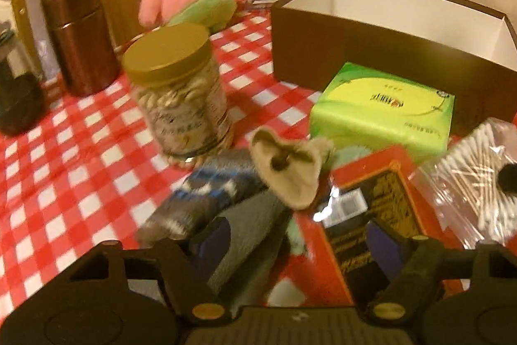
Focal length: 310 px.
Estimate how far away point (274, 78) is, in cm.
45.7
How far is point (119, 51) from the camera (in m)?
0.543
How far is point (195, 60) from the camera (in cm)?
26.2
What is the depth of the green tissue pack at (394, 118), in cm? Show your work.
True size ~ 12.8 cm
Opposite edges: (318, 98), (449, 134)
Size in the image = sqrt((449 - 318)**2 + (134 - 98)**2) = 136 px
Distance = focal length * true size / size in the image = 310 * 12.8 / 136 = 29.2 cm
